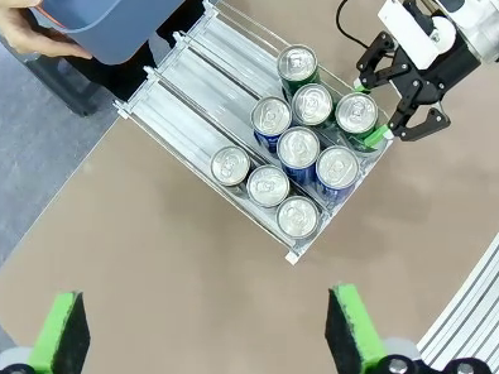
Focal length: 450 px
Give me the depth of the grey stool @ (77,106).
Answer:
1.725 metres
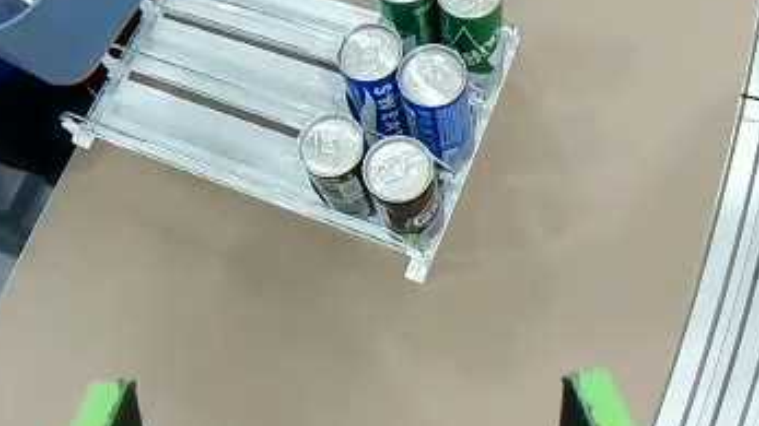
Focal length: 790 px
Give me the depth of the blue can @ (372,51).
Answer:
0.589 metres
